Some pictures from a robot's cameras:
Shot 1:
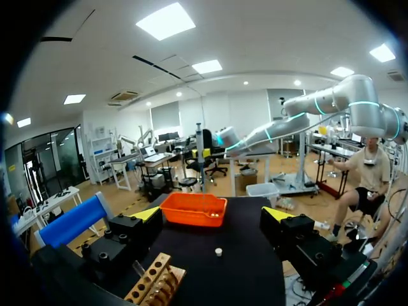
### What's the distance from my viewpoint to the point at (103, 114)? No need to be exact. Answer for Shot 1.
Approx. 12 ft.

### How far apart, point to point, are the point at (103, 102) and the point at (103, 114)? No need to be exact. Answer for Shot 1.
Approx. 3 ft.

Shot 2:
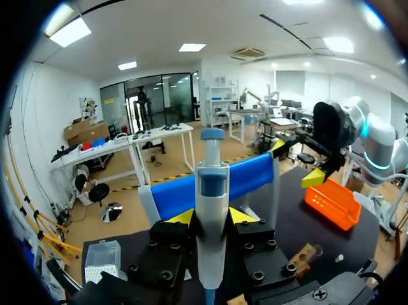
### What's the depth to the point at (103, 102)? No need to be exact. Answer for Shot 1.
Approx. 10 ft.

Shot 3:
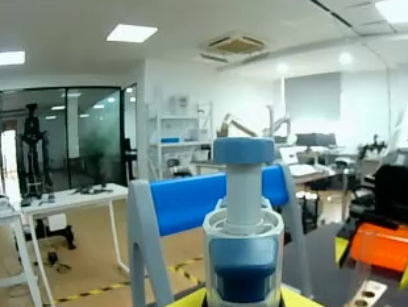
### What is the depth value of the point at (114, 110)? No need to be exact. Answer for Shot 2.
Approx. 14 ft.

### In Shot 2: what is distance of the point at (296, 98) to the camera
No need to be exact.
Approx. 14 ft.

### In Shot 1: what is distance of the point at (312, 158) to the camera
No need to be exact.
Approx. 11 ft.

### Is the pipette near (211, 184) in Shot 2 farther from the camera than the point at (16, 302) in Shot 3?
No.

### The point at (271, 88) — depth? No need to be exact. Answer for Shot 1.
Approx. 15 ft.

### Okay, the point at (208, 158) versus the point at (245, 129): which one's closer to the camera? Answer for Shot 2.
The point at (208, 158).

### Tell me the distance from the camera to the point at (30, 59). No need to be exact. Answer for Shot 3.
Approx. 13 ft.

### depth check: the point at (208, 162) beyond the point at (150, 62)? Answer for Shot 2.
No.

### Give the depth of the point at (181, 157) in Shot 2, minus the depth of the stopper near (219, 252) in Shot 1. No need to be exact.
8 ft.

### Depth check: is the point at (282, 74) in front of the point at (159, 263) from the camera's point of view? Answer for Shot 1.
No.

